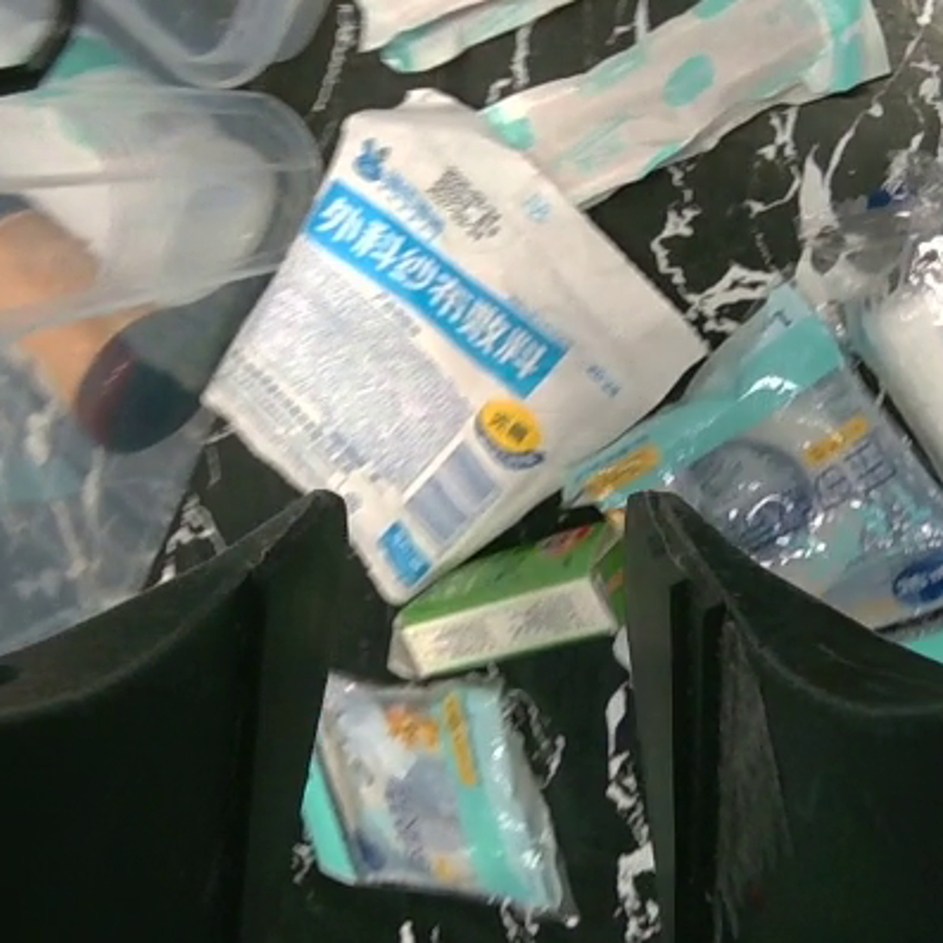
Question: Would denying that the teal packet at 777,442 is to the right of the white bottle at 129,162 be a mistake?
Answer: yes

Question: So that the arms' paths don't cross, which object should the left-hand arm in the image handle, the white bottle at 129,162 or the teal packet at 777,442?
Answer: the white bottle

